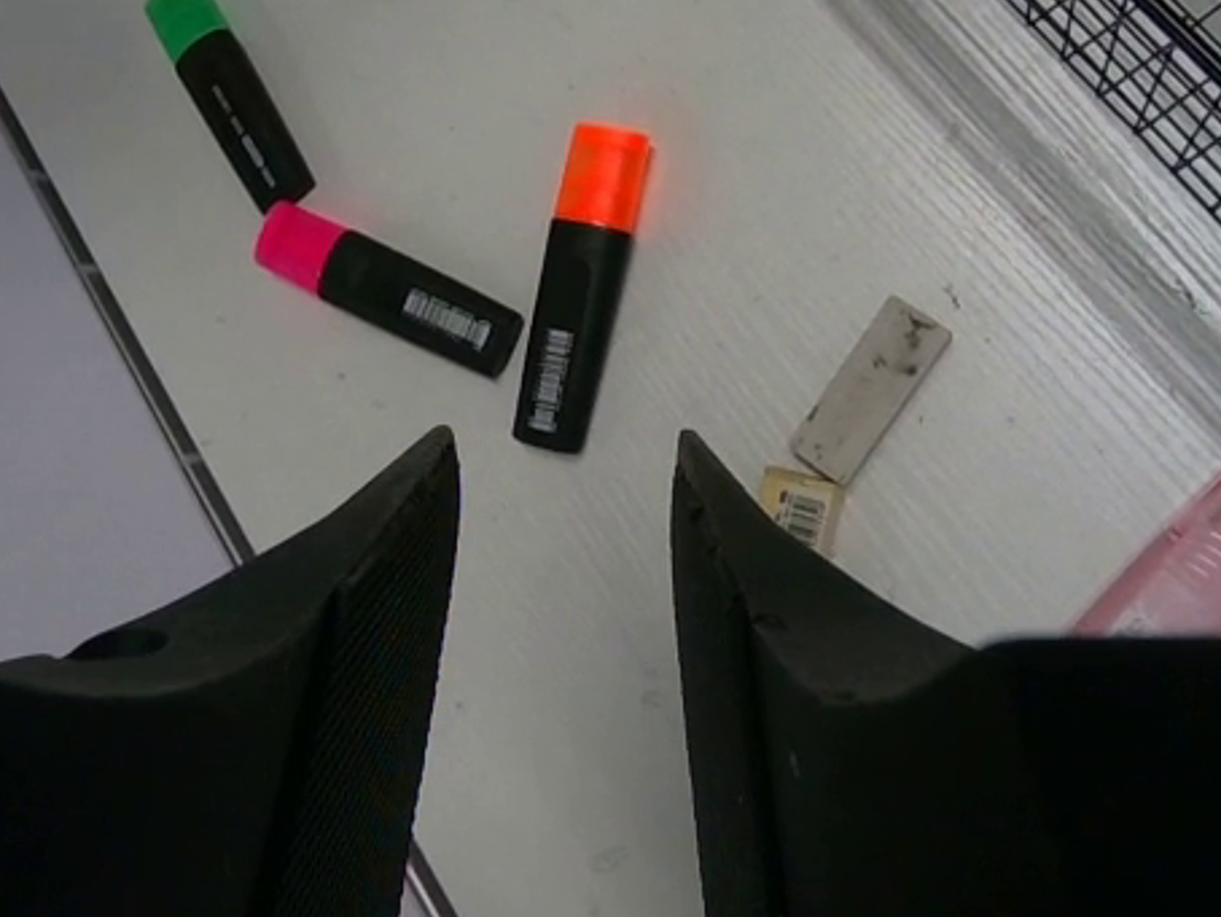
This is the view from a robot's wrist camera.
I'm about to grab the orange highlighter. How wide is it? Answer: roughly 2.6 centimetres
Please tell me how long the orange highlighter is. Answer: roughly 10.5 centimetres
